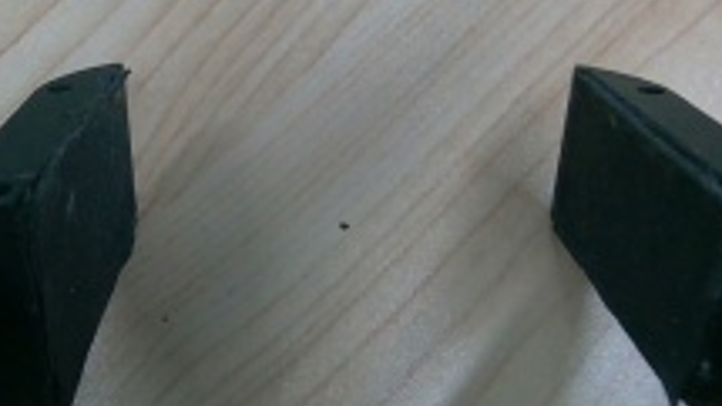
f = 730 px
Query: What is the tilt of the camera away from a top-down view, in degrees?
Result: 22 degrees
